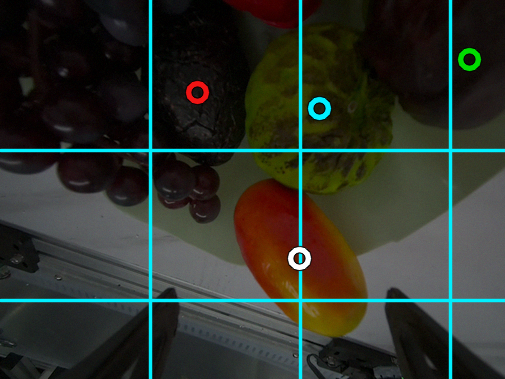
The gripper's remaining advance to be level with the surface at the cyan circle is 19 mm.
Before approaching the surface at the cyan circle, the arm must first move 16 mm right and 74 mm up.
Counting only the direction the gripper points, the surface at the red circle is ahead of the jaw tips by 38 mm.
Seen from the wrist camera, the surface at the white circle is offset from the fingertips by 9 mm right.
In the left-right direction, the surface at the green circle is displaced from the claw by 44 mm right.
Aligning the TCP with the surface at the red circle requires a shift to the left.
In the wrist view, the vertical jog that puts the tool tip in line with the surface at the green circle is 89 mm up.
